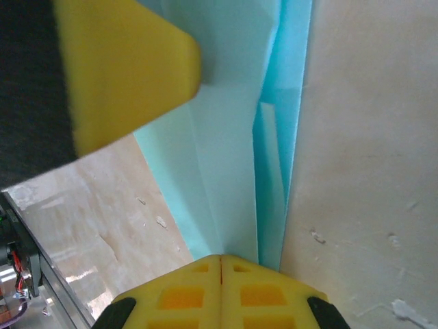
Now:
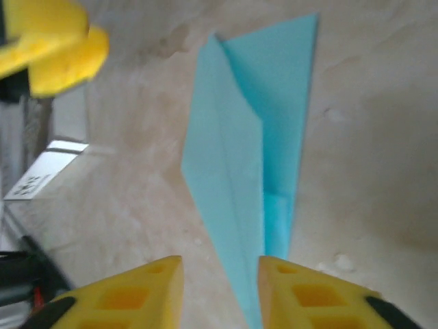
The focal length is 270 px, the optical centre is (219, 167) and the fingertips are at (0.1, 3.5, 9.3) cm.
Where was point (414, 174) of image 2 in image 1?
out of view
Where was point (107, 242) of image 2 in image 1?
[61, 209]
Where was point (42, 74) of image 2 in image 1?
out of view
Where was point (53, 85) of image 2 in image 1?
out of view
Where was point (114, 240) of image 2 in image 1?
[68, 208]
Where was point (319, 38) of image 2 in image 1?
out of view
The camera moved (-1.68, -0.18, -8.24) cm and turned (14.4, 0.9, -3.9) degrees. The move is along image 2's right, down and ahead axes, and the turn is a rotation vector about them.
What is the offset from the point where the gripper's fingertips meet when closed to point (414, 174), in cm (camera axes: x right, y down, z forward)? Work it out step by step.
Match in image 1: out of view, so can't triangulate
Estimated depth ≈ 11.3 cm
Right of the camera = (x - centre x) * depth / focal length = (414 - 219) * 11.3 / 270 = 8.2 cm
Down from the camera = (y - centre y) * depth / focal length = (174 - 167) * 11.3 / 270 = 0.3 cm
Offset = (right, down, depth) - fingertips = (8.2, 0.3, 11.3) - (0.1, 3.5, 9.3) = (8.1, -3.2, 2.0) cm
Would closing now pinch that exact spot? no
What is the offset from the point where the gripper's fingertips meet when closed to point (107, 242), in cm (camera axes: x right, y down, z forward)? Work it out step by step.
Match in image 1: (61, 209)
Lens distortion: small
Corrected for the turn = (61, 209) rotated by (-14.4, -0.9, 3.9) degrees = (39, 271)
Disparity in x = 39 - 107 = -68 px
Pixels from centre = 39 - 219 = -180 px
Depth = (focal length * move right - pixels from centre * move ahead) / disparity = (270 * (-1.68) - (-180) * (-8.24)) / (-68) = (-453.6 - 1483.2) / (-68) = -1936.8 / (-68) = 28.5 cm
Right of the camera ≈ -11.9 cm
Down from the camera ≈ 8.0 cm
Offset = (right, down, depth) - fingertips = (-11.9, 8.0, 28.5) - (0.1, 3.5, 9.3) = (-12.0, 4.5, 19.2) cm
Would closing now pinch that exact spot? no
